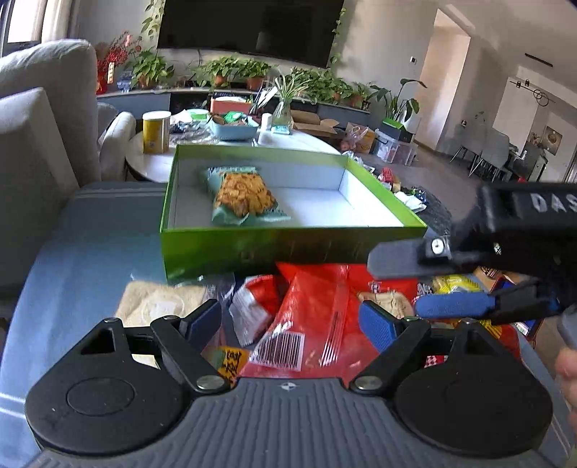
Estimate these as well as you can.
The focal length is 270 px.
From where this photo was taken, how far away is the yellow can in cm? Roughly 60.3 cm.
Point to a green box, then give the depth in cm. 288,248, 21.2 cm
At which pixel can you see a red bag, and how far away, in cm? 313,317, 15.6 cm
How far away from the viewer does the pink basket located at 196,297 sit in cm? I don't see any pink basket in this image.
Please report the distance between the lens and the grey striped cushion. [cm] I can't tell, because I don't see any grey striped cushion.
